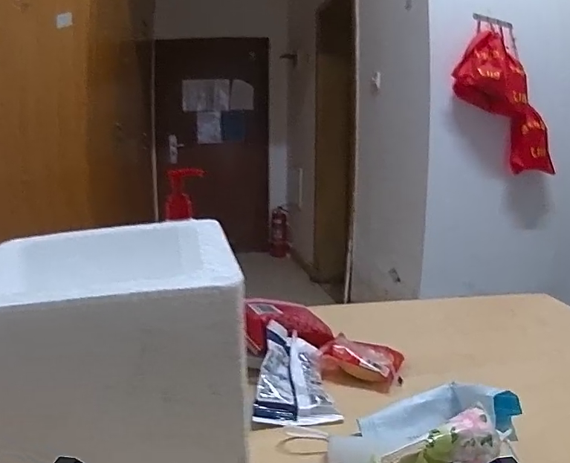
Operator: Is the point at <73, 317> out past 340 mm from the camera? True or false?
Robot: False
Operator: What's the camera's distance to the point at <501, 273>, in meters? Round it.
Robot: 1.86 m
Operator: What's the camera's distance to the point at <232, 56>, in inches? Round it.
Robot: 159 in
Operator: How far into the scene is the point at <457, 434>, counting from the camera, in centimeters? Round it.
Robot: 22 cm
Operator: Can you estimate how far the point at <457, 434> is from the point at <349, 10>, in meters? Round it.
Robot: 2.75 m
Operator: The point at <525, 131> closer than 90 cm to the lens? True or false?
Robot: False
